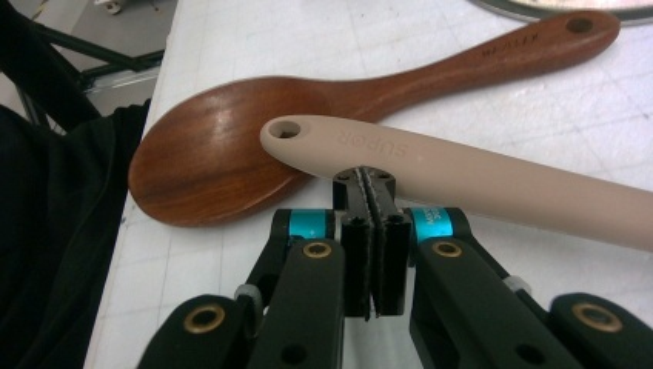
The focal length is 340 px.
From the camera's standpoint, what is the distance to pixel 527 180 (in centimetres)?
8.0

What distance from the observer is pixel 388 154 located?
92mm

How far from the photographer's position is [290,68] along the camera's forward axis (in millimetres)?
182

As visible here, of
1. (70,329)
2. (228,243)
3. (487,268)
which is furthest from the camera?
(70,329)

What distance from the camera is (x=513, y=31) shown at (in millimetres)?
141

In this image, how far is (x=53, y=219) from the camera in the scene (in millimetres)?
232

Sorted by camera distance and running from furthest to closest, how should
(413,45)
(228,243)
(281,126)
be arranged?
(413,45) > (228,243) > (281,126)

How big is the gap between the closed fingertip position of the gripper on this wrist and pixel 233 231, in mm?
53

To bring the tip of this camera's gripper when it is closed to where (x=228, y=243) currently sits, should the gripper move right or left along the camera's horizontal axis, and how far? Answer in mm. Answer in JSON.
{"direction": "left", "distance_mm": 48}

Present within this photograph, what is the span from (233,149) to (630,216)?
125mm

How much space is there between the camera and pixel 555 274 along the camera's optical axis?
0.102 m

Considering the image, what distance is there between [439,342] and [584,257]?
0.068 m

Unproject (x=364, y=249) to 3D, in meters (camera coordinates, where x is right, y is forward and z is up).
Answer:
(0.008, 0.073, -0.015)

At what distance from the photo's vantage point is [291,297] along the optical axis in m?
0.055

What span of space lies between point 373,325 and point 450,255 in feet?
0.163

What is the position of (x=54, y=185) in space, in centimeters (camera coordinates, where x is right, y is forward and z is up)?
(-20.0, 24.4, -0.1)

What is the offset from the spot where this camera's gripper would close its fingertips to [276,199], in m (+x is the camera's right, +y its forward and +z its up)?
(-0.029, 0.021, 0.000)

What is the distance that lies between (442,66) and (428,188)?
3.03 inches

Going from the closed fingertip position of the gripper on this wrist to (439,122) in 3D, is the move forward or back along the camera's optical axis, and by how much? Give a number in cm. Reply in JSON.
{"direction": "forward", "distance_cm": 2.9}

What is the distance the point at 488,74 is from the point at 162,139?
144 mm

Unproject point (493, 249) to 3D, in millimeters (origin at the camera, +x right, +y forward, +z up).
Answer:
(55, 110, -22)

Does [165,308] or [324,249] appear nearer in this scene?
[324,249]

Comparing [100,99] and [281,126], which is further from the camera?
[100,99]

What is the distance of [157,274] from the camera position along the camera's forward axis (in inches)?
5.18

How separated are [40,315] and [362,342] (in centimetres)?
21.8

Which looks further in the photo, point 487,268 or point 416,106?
point 416,106

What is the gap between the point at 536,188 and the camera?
0.078 metres
